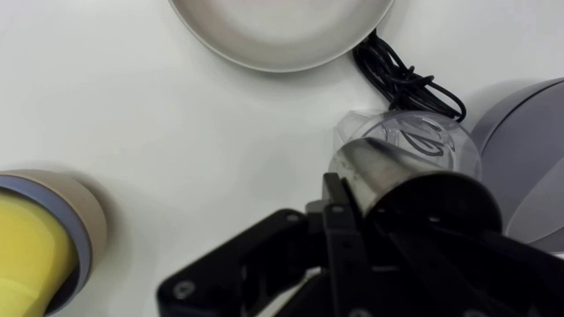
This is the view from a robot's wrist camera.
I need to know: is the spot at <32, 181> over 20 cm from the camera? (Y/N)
Y.

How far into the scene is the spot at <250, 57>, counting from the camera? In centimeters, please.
~31.0 cm.

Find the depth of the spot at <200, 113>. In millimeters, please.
~354 mm.

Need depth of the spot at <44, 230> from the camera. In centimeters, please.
~26.8 cm.

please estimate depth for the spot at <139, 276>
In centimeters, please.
~40.9 cm.

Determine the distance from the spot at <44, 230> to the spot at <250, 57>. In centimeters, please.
~23.2 cm.

